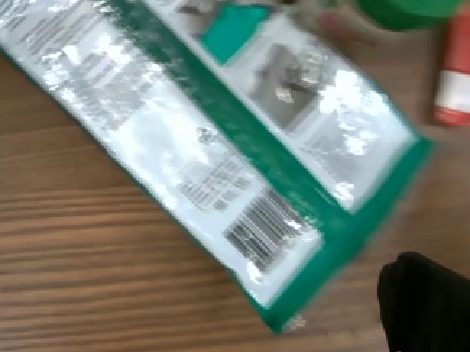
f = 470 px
Question: how wide the black barcode located at [271, 223] is?
Answer: 34 millimetres

Question: Measure the straight-line distance from the green packet located at [261, 138] to the black barcode located at [271, 223].
Answer: 46 millimetres

